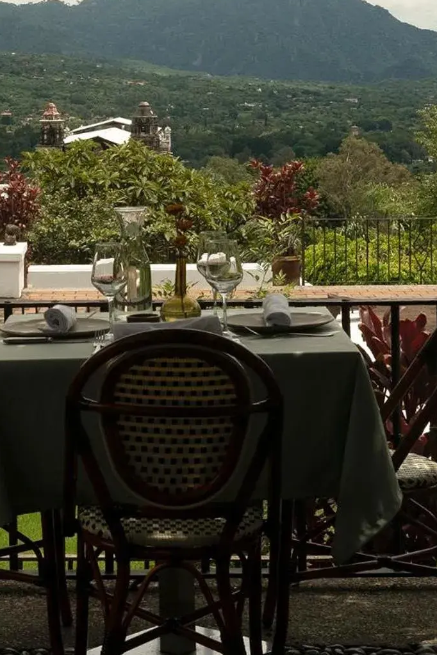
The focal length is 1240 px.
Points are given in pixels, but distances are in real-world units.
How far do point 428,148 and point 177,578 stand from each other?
29.6 metres

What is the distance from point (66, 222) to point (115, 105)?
71.5 ft

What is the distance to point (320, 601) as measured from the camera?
3484 mm

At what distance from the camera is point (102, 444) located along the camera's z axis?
280 cm

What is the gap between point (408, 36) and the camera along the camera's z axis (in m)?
52.9

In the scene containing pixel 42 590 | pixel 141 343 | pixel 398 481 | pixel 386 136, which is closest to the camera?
pixel 141 343

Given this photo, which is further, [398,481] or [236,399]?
[398,481]

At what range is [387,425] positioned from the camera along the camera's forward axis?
5.20 m

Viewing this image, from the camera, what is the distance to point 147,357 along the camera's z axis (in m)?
2.48

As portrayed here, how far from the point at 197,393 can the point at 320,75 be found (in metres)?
47.8

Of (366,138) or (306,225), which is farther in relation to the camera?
(366,138)

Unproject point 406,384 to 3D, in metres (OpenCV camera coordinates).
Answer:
(0.49, 0.15, 3.28)

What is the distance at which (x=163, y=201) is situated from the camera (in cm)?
1502

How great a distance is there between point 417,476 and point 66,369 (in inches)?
36.3

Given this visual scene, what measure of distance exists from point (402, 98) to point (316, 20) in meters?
11.1

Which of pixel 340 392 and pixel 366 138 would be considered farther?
pixel 366 138

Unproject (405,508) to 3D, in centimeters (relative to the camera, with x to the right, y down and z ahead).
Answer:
(49, 47, 329)

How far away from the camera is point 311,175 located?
29958 millimetres

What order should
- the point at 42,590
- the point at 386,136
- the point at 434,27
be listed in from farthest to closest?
the point at 434,27, the point at 386,136, the point at 42,590

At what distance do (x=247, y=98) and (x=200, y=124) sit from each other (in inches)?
207

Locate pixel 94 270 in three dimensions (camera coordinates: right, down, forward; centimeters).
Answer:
(-32, -15, 322)

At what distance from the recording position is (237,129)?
36.4 m

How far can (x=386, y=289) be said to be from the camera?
16131mm
